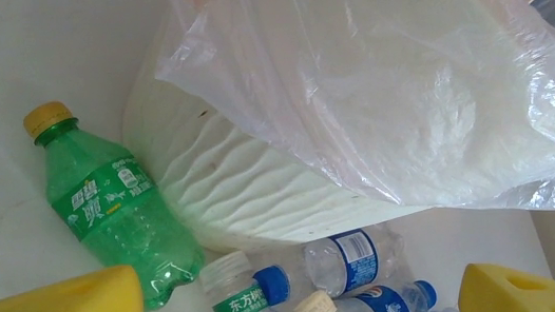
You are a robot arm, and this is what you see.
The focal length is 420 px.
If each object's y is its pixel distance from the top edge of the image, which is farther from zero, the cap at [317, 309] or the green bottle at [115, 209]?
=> The cap
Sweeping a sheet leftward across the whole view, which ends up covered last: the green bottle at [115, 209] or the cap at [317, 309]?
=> The green bottle
